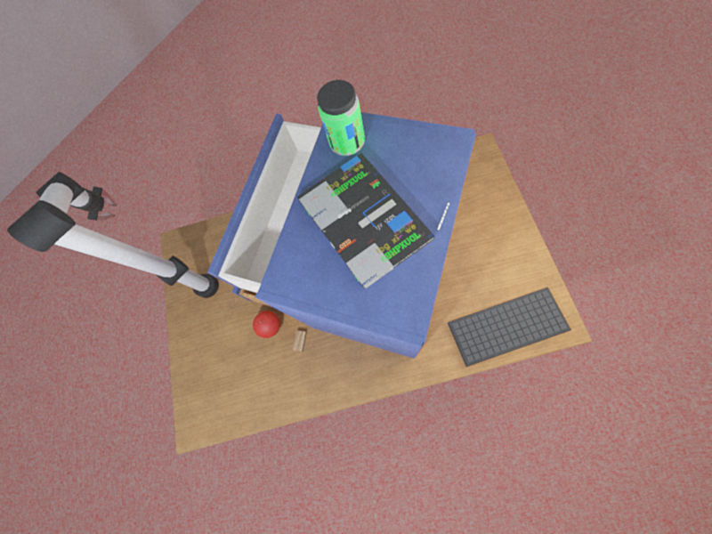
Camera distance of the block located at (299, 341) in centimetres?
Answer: 101.6
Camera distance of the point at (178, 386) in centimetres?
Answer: 104.2
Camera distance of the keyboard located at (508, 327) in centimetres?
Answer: 95.2
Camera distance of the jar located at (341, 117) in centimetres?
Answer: 59.6
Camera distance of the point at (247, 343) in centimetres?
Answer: 105.3
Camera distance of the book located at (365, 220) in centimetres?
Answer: 63.9
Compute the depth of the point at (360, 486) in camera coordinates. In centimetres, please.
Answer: 168.1
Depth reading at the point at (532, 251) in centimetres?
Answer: 102.3
